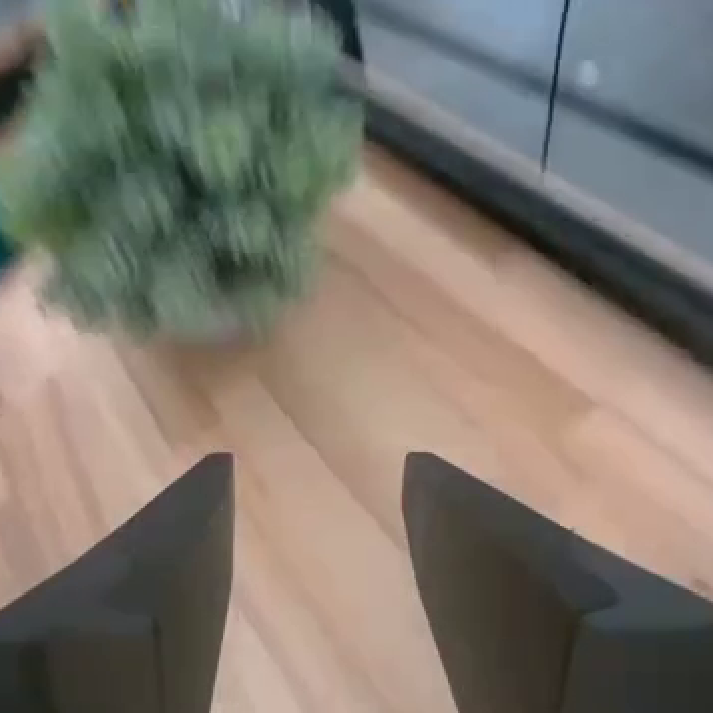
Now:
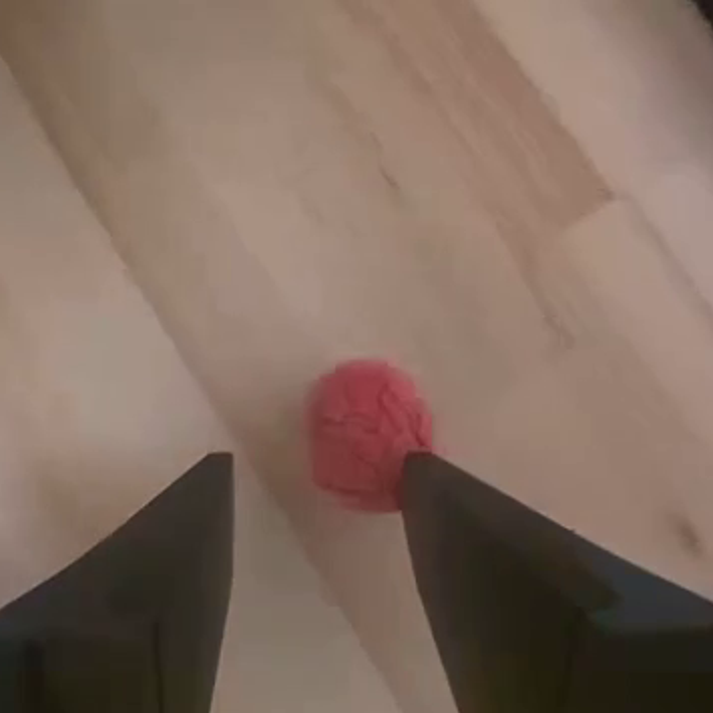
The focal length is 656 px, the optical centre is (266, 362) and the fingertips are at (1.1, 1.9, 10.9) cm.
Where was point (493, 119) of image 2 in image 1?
[516, 377]
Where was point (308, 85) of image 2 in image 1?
[413, 376]
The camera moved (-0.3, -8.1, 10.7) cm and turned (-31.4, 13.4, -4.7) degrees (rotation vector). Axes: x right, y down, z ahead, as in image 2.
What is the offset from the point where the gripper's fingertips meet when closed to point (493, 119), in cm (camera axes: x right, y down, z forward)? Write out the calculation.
Match in image 1: (516, 377)
Lens distortion: small
Without the rotation = (516, 377) rotated by (31.4, -13.4, 4.7) degrees = (385, 10)
Parallax in y = 10 - 119 = -109 px
Pixels from centre = 10 - 362 = -352 px
Depth = (focal length * move down - pixels from centre * move ahead) / parallax = (656 * (-8.1) - (-352) * 10.7) / (-109) = (-5313.6 - (-3766.4)) / (-109) = -1547.2 / (-109) = 14.2 cm
Right of the camera = (x - centre x) * depth / focal length = (493 - 266) * 14.2 / 656 = 4.9 cm
Down from the camera = (y - centre y) * depth / focal length = (119 - 362) * 14.2 / 656 = -5.3 cm
Offset = (right, down, depth) - fingertips = (4.9, -5.3, 14.2) - (1.1, 1.9, 10.9) = (3.8, -7.2, 3.3) cm
Is that point where the fingertips would close? no
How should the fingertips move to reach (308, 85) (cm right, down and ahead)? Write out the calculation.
Match in image 1: (413, 376)
Lens distortion: small
Without the rotation = (413, 376) rotated by (31.4, -13.4, 4.7) degrees = (278, -8)
Parallax in y = -8 - 85 = -93 px
Pixels from centre = -8 - 362 = -370 px
Depth = (focal length * move down - pixels from centre * move ahead) / parallax = (656 * (-8.1) - (-370) * 10.7) / (-93) = (-5313.6 - (-3959)) / (-93) = -1354.6 / (-93) = 14.6 cm
Right of the camera = (x - centre x) * depth / focal length = (308 - 266) * 14.6 / 656 = 0.9 cm
Down from the camera = (y - centre y) * depth / focal length = (85 - 362) * 14.6 / 656 = -6.2 cm
Offset = (right, down, depth) - fingertips = (0.9, -6.2, 14.6) - (1.1, 1.9, 10.9) = (-0.2, -8.1, 3.7) cm
Is that point where the fingertips would close? no
